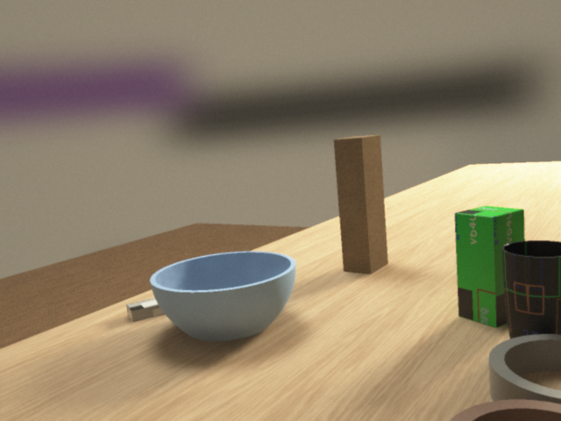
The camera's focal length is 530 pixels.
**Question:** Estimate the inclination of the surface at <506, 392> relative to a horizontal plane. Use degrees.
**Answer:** Roughly 90 deg

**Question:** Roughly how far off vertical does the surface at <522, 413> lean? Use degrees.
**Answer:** Roughly 0 deg

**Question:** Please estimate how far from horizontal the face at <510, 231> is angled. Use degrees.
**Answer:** Roughly 90 deg

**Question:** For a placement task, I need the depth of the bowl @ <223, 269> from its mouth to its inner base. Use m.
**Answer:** Roughly 0.05 m

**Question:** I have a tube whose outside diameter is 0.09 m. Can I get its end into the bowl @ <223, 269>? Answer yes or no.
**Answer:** Yes

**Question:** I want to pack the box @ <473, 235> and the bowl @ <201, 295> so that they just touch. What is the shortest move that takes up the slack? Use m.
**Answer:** Roughly 0.15 m

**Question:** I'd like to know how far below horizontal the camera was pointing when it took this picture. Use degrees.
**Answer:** Roughly 9 deg

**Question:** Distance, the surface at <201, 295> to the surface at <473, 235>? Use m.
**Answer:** Roughly 0.24 m

